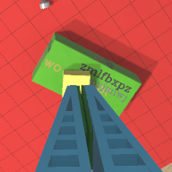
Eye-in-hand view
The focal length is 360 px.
Operator: how far away is the block seen at <75, 78> from the camera in this shot
Robot: 40.7 centimeters
Operator: how far away is the surface at <29, 38> from the camera in this shot
Robot: 43.1 centimeters
Operator: how far away is the box seen at <84, 59> from the camera in this shot
Robot: 41.6 centimeters
Operator: how far away is the surface at <171, 86> from the camera in this shot
Robot: 47.5 centimeters
Operator: how far away is the surface at <166, 15> from the camera in this shot
Robot: 43.5 centimeters
Operator: how far away is the surface at <128, 92> from the camera in this shot
Robot: 43.8 centimeters
